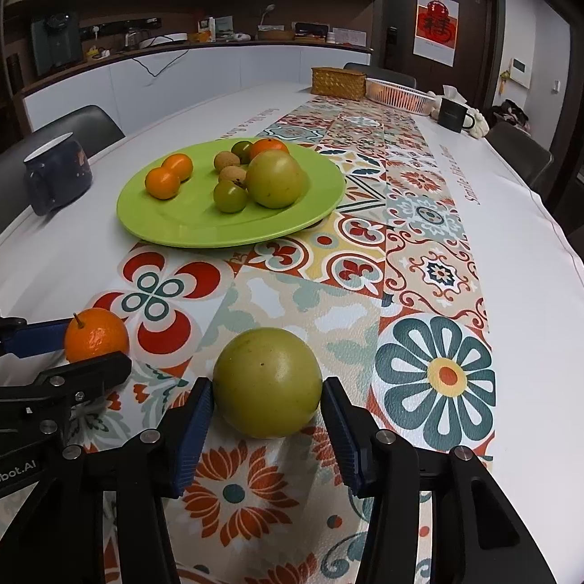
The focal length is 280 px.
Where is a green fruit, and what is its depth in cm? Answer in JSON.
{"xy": [267, 373], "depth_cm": 10.1}
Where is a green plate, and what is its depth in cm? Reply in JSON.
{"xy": [187, 219], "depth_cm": 21.8}
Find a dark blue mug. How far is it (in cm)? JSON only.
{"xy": [57, 169], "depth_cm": 23.0}
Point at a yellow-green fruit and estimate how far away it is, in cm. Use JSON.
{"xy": [276, 181], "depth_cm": 20.0}
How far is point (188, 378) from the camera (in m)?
0.142
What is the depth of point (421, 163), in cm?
33.1
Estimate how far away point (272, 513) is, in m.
0.101
